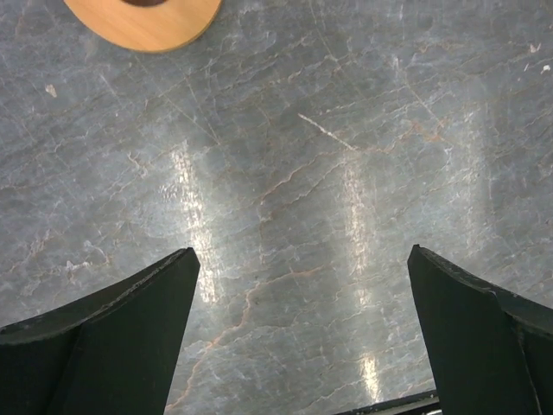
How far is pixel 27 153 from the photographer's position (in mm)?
320

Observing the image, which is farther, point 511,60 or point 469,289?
point 511,60

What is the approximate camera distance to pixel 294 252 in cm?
36.7

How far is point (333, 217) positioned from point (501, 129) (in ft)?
0.636

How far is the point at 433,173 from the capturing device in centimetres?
36.3

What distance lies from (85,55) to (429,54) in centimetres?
29.5

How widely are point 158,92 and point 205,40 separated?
0.190 ft

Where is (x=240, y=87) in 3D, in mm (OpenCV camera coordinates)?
(-30, -103, 325)

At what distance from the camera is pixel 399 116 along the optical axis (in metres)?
0.346

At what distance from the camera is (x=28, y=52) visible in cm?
30.3

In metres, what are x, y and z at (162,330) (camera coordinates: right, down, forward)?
(-0.034, 0.038, 0.117)

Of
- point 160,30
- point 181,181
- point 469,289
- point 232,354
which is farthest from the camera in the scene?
point 232,354

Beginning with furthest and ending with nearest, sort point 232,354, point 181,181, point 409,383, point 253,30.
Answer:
point 409,383, point 232,354, point 181,181, point 253,30

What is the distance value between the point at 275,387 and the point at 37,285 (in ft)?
0.822

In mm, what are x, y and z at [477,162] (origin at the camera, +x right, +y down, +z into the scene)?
(206, -47, 366)

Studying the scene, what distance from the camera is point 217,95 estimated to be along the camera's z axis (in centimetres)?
32.5

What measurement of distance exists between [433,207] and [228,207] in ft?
0.677

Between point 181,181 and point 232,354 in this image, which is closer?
point 181,181

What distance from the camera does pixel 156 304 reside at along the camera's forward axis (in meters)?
0.112

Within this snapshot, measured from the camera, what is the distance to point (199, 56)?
0.316 m

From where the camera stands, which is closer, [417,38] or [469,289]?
[469,289]

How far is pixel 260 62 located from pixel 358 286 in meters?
0.237

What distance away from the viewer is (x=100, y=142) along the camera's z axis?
0.324m
